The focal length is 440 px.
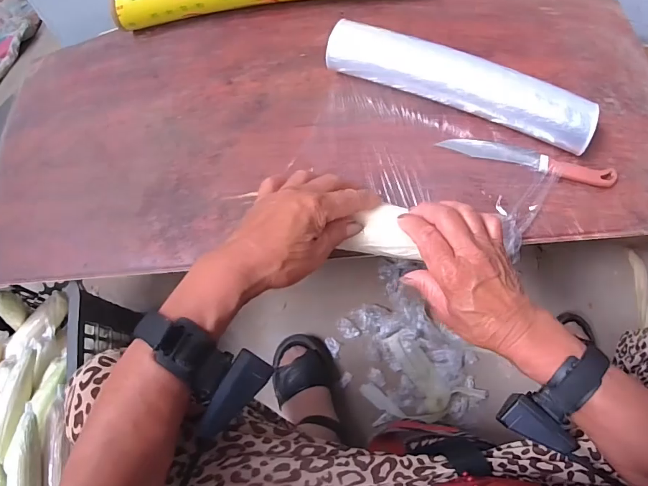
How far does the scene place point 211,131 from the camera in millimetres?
494

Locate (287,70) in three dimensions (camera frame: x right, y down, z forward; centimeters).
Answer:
(-4.9, -20.9, 50.7)

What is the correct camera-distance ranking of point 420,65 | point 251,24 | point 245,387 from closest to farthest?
point 245,387 < point 420,65 < point 251,24

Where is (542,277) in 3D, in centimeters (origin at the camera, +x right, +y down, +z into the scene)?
(36.6, 5.7, 67.5)

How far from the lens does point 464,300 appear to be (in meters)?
0.33

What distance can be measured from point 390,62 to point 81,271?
423 millimetres

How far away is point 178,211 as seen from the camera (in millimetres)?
466

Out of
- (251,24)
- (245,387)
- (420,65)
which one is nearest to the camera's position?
(245,387)

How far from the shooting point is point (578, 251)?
66.9 centimetres

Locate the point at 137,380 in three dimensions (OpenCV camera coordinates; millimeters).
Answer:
(-122, 85, 255)

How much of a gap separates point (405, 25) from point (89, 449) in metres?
0.55

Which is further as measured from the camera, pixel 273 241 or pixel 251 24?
pixel 251 24

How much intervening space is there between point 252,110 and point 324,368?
0.39 meters

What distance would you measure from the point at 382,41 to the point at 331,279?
398mm

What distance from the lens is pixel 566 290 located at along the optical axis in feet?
2.16

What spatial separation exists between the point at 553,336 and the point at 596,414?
0.07 m

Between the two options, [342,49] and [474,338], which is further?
[342,49]

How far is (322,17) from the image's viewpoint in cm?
53.0

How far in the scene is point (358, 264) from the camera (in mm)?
719

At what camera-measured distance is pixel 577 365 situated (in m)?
0.29

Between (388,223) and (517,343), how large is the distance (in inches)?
5.89

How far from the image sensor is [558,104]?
15.12 inches

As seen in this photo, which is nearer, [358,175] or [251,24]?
[358,175]
